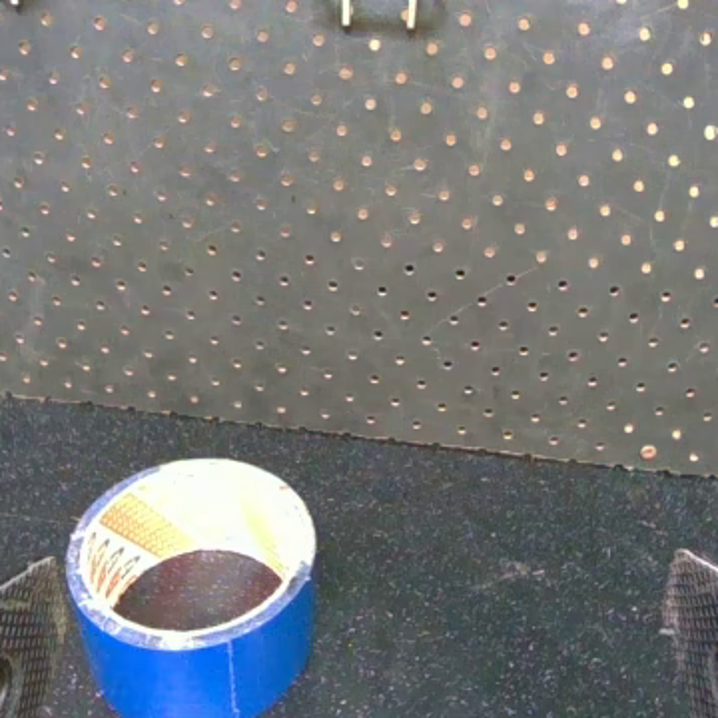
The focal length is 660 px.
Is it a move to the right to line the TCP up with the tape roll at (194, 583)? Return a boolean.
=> false
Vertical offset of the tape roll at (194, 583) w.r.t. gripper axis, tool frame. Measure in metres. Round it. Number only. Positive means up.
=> -0.14
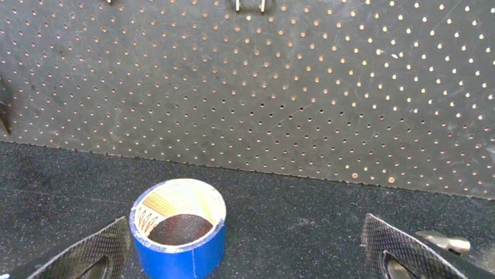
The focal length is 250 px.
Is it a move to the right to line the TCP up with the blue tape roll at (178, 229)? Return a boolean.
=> false
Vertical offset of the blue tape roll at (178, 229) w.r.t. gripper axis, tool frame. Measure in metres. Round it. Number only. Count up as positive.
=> -0.15
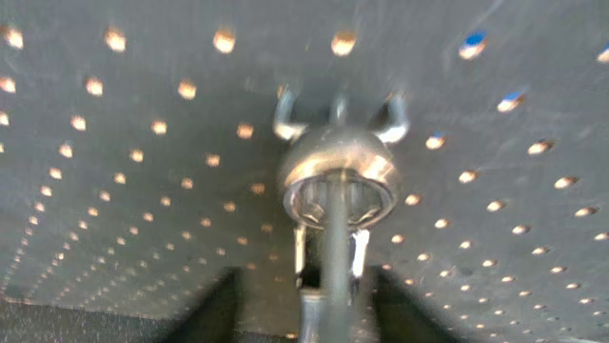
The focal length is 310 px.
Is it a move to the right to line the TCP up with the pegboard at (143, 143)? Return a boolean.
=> false
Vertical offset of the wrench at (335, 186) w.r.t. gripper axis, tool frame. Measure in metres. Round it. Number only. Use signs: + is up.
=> 0.04
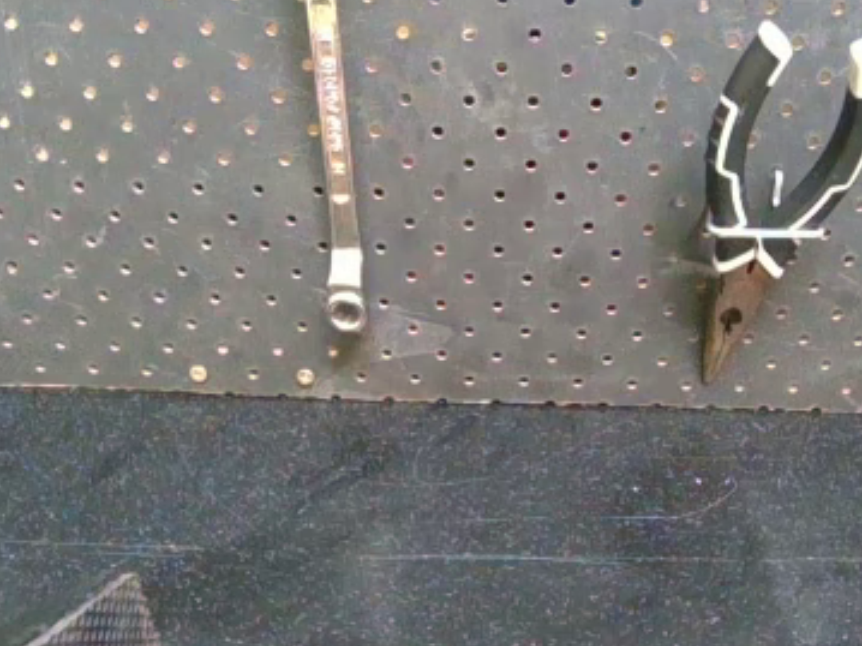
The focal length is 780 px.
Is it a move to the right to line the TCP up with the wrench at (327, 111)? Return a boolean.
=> false
